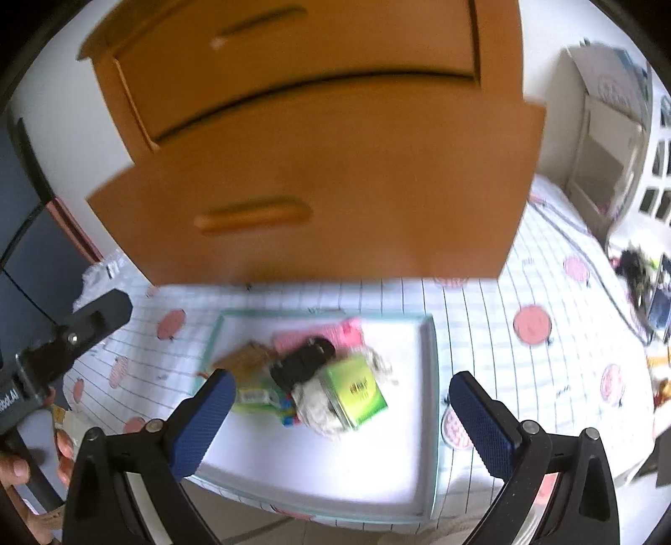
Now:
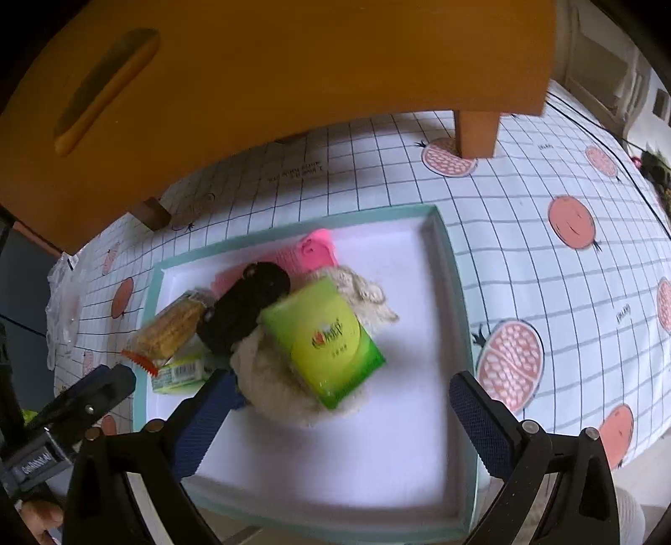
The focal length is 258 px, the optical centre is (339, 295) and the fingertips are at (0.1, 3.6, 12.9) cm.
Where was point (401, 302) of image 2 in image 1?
[401, 373]
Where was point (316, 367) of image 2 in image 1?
[350, 405]
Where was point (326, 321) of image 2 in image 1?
[359, 379]
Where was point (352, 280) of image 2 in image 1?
[372, 355]
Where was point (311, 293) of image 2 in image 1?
[352, 362]
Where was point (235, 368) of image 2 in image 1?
[295, 399]
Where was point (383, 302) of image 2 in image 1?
[390, 371]
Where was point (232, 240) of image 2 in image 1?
[287, 310]
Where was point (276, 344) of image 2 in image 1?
[328, 389]
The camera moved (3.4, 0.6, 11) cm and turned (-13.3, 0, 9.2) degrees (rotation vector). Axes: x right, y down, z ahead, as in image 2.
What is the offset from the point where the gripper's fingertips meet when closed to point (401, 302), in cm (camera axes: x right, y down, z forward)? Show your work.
In image 1: (401, 373)
Lens distortion: small
Without the rotation = (401, 373) rotated by (13.3, 0, -9.2) degrees = (405, 301)
Disparity in x = 405 - 401 = 4 px, too small to triangulate
Estimated depth ≈ 18.5 cm
Right of the camera = (x - centre x) × depth / focal length = (401 - 339) × 18.5 / 258 = 4.4 cm
Down from the camera = (y - centre y) × depth / focal length = (302 - 295) × 18.5 / 258 = 0.5 cm
Offset = (right, down, depth) - fingertips = (4.4, 0.5, 18.5) - (0.1, 3.6, 12.9) = (4.3, -3.1, 5.6) cm
If I closed now, would that point be between the fingertips? no
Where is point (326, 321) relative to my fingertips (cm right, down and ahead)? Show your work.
In image 1: (359, 379)
Lens distortion: too large to triangulate
Estimated depth ≈ 14.0 cm
Right of the camera = (x - centre x) × depth / focal length = (326 - 339) × 14.0 / 258 = -0.7 cm
Down from the camera = (y - centre y) × depth / focal length = (321 - 295) × 14.0 / 258 = 1.4 cm
Offset = (right, down, depth) - fingertips = (-0.7, 1.4, 14.0) - (0.1, 3.6, 12.9) = (-0.8, -2.2, 1.1) cm
If I closed now, would that point be between the fingertips? no
